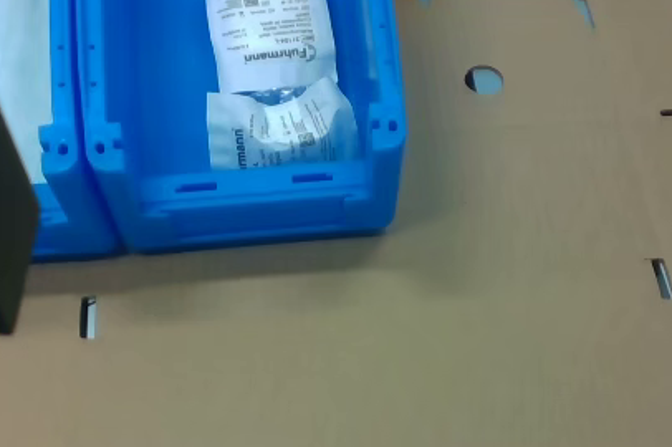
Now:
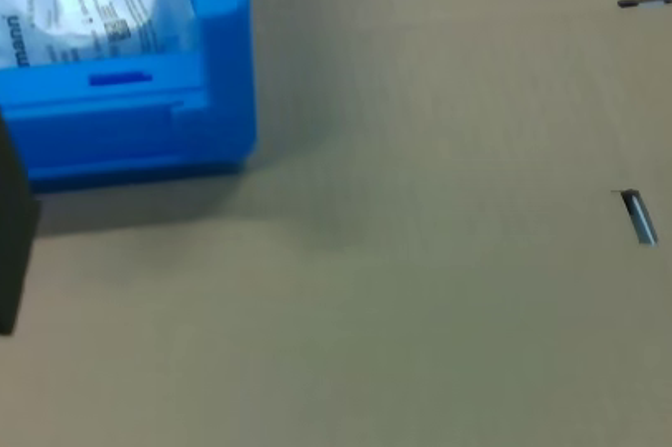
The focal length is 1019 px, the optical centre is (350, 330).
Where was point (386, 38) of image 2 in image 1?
[486, 136]
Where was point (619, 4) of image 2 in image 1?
[661, 113]
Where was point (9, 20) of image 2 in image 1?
[236, 132]
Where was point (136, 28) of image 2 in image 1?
[319, 139]
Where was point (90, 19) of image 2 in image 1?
[288, 131]
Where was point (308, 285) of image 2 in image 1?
[427, 318]
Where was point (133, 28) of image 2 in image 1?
[316, 139]
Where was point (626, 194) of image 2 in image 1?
[655, 261]
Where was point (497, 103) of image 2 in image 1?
[565, 188]
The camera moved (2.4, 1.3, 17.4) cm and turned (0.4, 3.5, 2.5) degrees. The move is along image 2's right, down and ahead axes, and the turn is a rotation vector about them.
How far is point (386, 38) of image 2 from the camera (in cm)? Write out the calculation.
In image 1: (486, 136)
Lens distortion: small
Without the rotation = (486, 136) rotated by (-0.4, -3.5, -2.5) degrees = (415, 140)
Disparity in y = 140 - 38 = 102 px
Pixels from centre = 140 - 330 = -190 px
Depth = (focal length * move down - pixels from centre * move ahead) / disparity = (1019 * 1.3 - (-190) * 17.4) / 102 = (1324.7 - (-3306)) / 102 = 4630.7 / 102 = 45.4 cm
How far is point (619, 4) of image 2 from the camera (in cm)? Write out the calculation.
In image 1: (661, 113)
Lens distortion: small
Without the rotation = (661, 113) rotated by (-0.4, -3.5, -2.5) degrees = (584, 112)
Disparity in y = 112 - 4 = 108 px
Pixels from centre = 112 - 330 = -218 px
Depth = (focal length * move down - pixels from centre * move ahead) / disparity = (1019 * 1.3 - (-218) * 17.4) / 108 = (1324.7 - (-3793.2)) / 108 = 5117.9 / 108 = 47.4 cm
